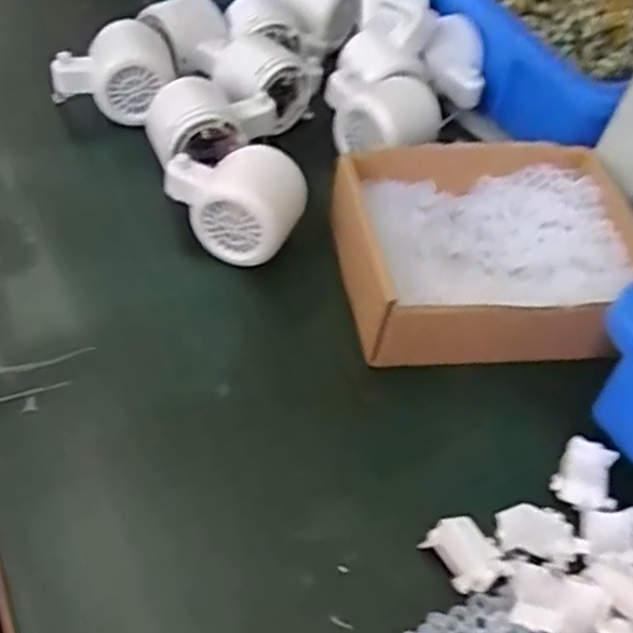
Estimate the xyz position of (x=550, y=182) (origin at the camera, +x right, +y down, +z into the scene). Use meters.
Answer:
(0.147, -0.084, 0.474)

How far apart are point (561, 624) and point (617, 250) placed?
0.760ft

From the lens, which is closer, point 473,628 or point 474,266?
point 473,628

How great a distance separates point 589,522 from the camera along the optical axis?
0.348 m

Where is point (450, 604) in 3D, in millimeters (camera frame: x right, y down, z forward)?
(60, 129, 314)

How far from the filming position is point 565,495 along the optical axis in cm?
35.9

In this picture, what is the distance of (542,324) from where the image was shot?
395 mm

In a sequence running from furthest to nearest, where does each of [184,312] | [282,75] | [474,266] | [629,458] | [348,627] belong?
[282,75]
[474,266]
[184,312]
[629,458]
[348,627]

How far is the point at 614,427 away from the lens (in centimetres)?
36.7

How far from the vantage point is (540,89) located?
567mm

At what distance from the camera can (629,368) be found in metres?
0.359

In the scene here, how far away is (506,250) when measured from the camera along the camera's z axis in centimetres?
46.3

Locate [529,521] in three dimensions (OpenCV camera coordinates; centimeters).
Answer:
(10.3, 10.0, 34.7)

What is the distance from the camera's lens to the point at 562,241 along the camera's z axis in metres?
0.459

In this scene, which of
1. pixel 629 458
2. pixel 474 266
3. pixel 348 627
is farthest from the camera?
pixel 474 266

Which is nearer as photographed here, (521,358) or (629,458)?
(629,458)

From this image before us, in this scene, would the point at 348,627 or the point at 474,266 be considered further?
the point at 474,266

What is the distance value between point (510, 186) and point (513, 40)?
16.6 cm

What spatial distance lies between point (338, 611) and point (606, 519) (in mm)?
141

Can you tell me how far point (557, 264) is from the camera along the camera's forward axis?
1.483 feet

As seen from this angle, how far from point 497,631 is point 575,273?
0.223 metres

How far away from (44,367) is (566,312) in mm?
278

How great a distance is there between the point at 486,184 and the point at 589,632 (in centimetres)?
28.0
